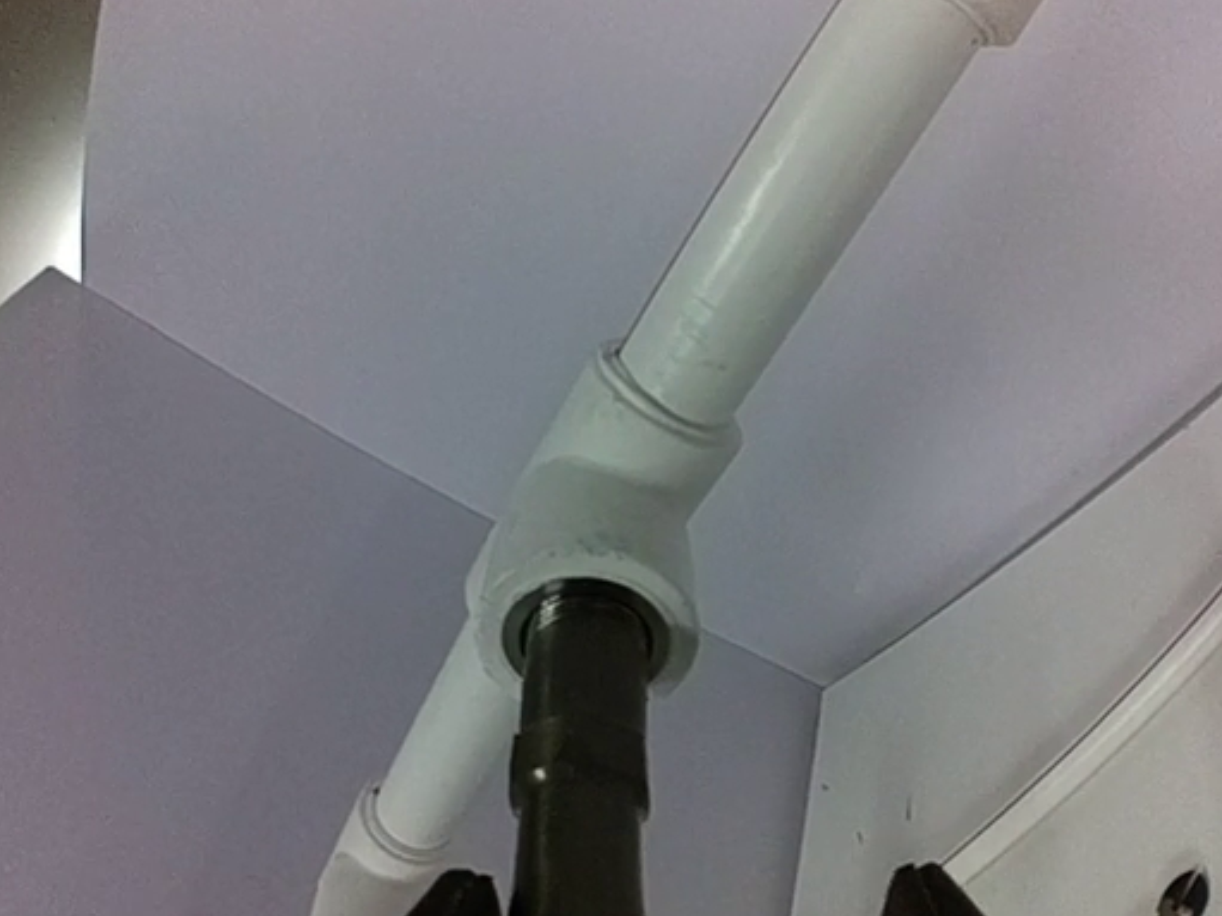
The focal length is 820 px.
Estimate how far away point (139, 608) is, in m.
0.560
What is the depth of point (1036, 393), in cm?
58.1
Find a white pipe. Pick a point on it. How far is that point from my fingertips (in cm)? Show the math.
Where the fingertips would meet: pixel (694, 910), depth ≈ 9.3 cm
White pipe: pixel (895, 46), depth ≈ 11.1 cm
Forward = object depth − fingertip depth = 11.1 − 9.3 = 1.8 cm
Right of the fingertips ≈ 3.1 cm
Down from the fingertips ≈ -12.0 cm
Straight-line distance = √(forward² + right² + down²) = √(1.8² + 3.1² + (-12.0)²) = 12.5 cm
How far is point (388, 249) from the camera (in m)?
0.604
